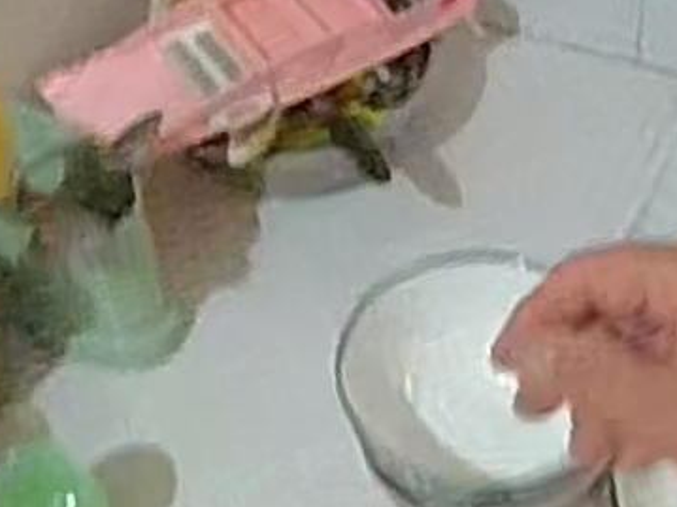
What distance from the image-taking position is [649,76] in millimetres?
948

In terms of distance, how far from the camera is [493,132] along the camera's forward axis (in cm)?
98.1

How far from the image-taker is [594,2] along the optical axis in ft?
3.07

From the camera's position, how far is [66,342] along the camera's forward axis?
787 millimetres

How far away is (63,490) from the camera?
28.06 inches

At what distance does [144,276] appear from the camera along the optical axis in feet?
2.60

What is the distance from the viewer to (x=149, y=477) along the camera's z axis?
2.509 ft

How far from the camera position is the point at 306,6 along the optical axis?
0.89 m
